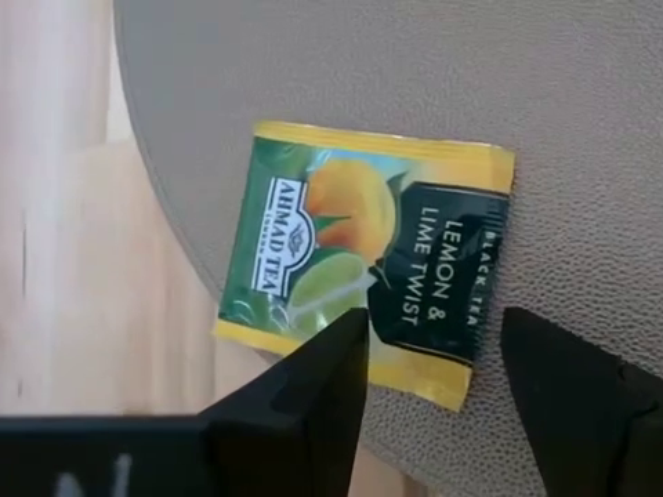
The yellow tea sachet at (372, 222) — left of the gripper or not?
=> yep
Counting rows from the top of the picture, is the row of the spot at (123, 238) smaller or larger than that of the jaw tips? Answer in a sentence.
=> The row number is smaller for the spot at (123, 238).
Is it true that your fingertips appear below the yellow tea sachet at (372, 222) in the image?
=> Yep.
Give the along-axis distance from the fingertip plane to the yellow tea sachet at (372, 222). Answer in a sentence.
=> In the gripper's forward direction, the gap from the tips to the yellow tea sachet at (372, 222) measures 13mm.
